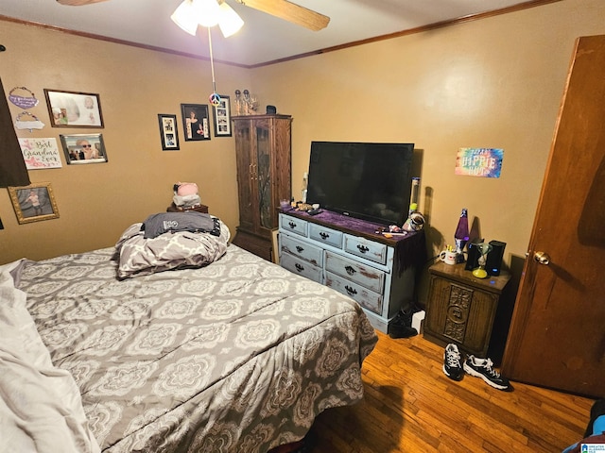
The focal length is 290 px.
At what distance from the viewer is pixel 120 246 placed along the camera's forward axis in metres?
2.06

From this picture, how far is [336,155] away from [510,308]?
188cm

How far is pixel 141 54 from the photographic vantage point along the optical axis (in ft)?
9.34

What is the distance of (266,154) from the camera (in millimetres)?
3332

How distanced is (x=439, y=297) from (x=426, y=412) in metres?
0.78

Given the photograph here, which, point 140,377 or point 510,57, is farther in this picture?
point 510,57

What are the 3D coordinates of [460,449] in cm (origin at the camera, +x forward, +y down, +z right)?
(149, 114, 81)

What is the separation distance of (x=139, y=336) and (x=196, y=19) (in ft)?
5.06

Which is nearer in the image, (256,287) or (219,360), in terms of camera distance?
(219,360)

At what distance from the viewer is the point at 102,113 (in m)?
2.74

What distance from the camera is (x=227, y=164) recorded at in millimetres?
3719

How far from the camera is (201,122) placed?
339cm

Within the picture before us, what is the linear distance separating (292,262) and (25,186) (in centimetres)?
244

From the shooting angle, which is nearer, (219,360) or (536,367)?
(219,360)

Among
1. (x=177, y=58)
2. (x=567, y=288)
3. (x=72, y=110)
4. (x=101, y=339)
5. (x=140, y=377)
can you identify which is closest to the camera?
(x=140, y=377)

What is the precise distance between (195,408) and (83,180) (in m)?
2.69

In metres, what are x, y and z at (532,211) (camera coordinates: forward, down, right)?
(1.99, -0.10, 1.57)

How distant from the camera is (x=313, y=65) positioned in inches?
118

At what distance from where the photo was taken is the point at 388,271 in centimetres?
224

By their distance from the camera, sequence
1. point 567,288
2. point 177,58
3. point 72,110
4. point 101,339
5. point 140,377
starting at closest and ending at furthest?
point 140,377 < point 101,339 < point 567,288 < point 72,110 < point 177,58

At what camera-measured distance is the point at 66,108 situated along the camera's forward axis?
8.38ft

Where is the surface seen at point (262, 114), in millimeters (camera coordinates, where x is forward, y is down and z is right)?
(3389, -1299, -466)

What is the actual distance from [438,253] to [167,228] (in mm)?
2179
